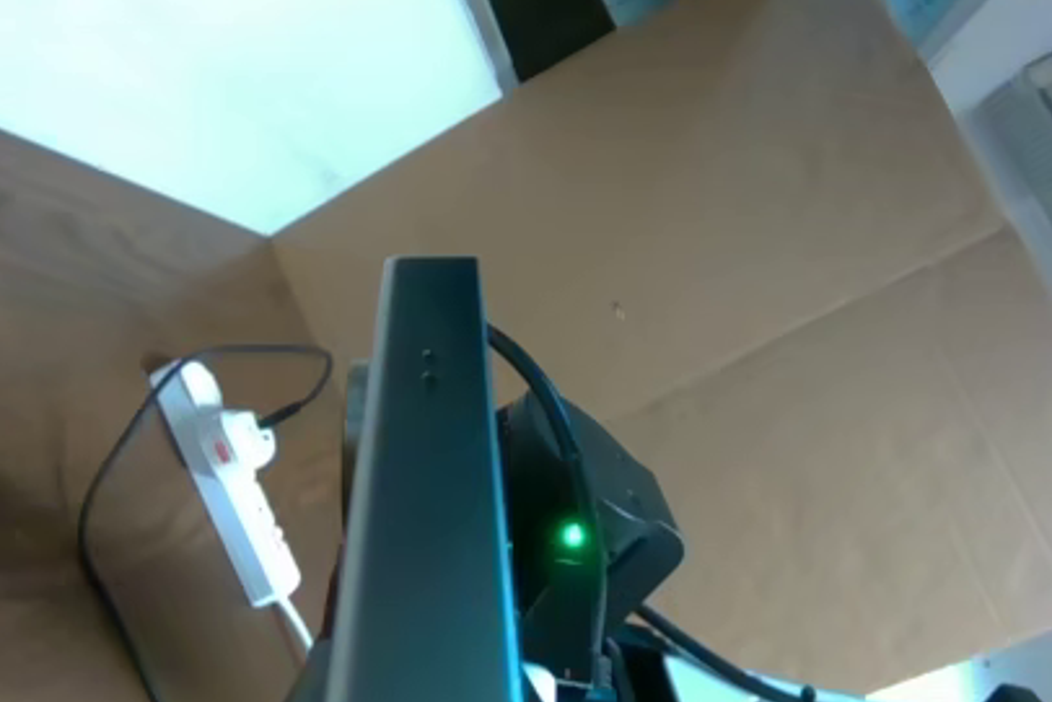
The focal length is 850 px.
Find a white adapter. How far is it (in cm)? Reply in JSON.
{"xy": [226, 449], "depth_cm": 65.9}
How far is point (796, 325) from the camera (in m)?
0.973
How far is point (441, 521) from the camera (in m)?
0.084
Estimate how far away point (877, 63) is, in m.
0.956
